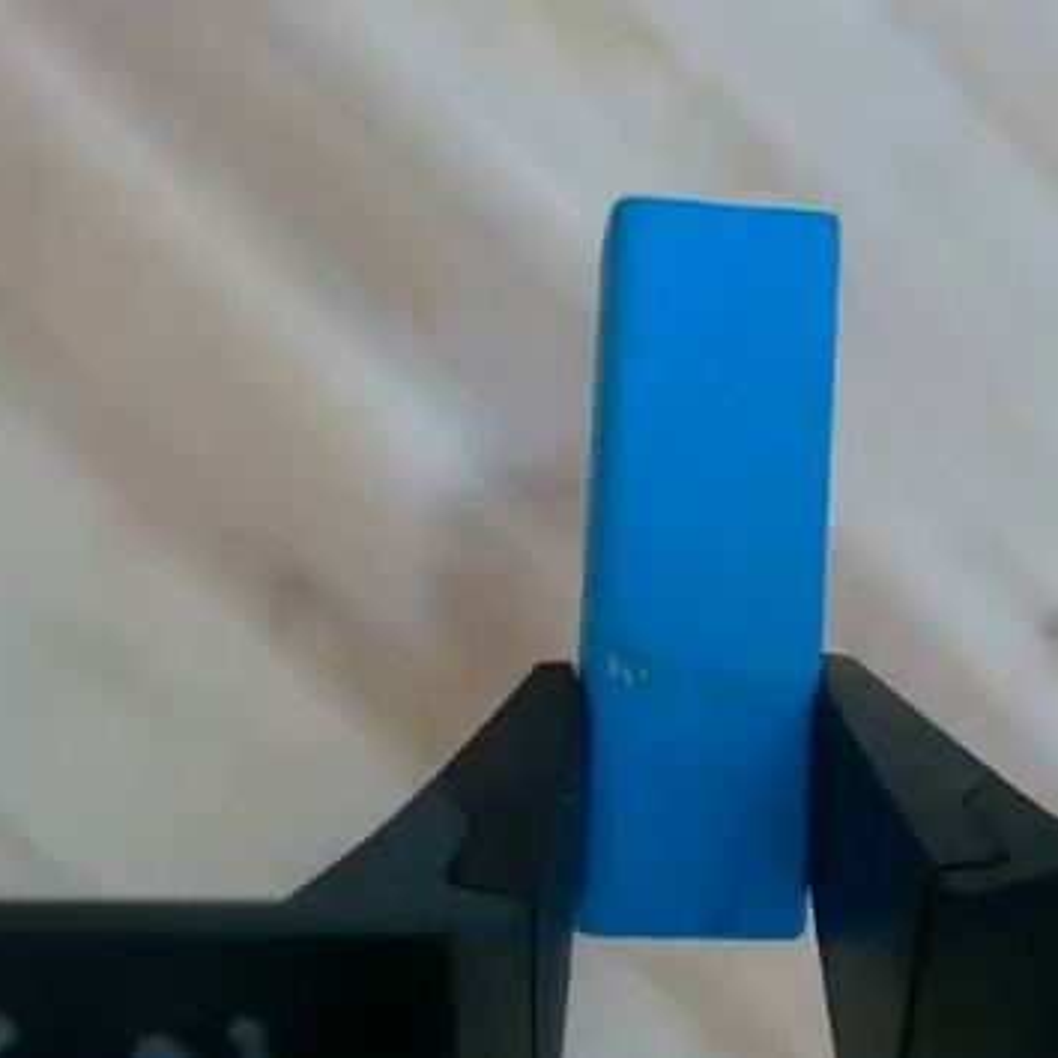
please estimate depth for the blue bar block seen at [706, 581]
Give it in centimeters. approx. 10.0 centimeters
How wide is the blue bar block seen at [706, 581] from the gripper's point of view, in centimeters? approx. 2.4 centimeters
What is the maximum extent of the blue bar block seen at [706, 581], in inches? approx. 3.0 inches
